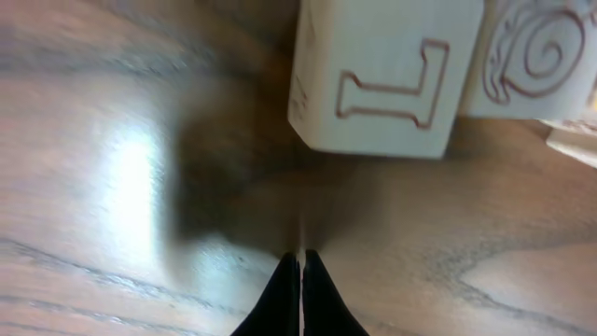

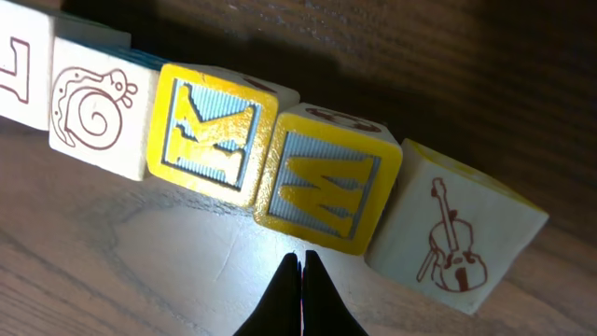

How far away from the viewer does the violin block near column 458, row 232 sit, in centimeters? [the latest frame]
6.8cm
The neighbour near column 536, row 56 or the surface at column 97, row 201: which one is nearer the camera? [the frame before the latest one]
the neighbour near column 536, row 56
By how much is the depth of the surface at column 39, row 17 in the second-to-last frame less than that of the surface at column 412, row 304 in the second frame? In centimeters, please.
4.0cm
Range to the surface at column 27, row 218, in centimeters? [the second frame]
13.2cm
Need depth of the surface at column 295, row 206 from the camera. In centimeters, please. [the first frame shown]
9.5cm
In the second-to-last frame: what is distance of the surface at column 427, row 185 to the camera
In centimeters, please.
10.0cm
